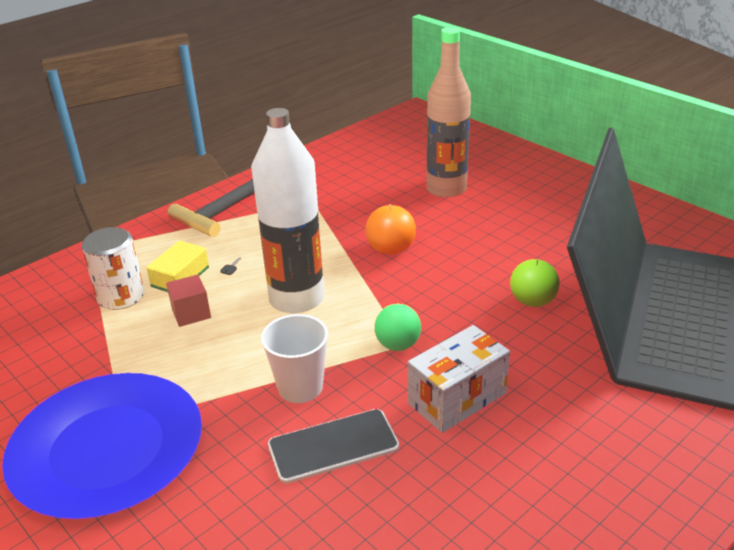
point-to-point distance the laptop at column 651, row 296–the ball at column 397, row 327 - 0.403 meters
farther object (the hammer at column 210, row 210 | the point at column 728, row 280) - the hammer at column 210, row 210
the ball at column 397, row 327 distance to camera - 1.130 meters
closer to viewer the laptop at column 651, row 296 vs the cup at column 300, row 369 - the cup
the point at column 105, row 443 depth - 1.042 meters
